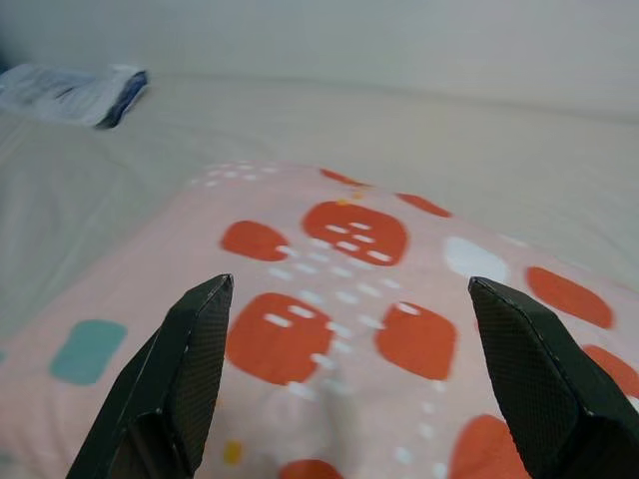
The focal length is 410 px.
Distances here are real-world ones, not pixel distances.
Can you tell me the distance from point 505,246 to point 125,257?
331mm

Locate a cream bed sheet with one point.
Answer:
(478, 149)

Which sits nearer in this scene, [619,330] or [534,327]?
[534,327]

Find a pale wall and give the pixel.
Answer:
(398, 40)

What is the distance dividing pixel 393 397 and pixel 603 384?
0.20m

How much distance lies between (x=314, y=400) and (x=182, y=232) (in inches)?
7.30

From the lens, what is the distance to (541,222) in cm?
63.9

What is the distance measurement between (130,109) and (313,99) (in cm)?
37.6

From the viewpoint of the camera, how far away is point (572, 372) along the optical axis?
7.2 centimetres

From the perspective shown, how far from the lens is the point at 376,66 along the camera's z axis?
84.0 cm

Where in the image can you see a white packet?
(70,93)

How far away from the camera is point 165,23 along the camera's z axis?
2.729ft

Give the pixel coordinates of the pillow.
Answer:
[339, 289]

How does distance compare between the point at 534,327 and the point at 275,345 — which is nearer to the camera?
the point at 534,327

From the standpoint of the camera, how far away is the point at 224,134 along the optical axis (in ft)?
2.54

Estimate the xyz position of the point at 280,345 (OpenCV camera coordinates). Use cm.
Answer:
(-2.7, 7.5, 27.3)

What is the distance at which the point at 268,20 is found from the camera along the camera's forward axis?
803 millimetres

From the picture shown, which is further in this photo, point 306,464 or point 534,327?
point 306,464

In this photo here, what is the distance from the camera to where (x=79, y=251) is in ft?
1.89

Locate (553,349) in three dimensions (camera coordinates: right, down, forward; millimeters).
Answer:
(44, 22, 76)

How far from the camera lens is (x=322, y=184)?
40.5cm
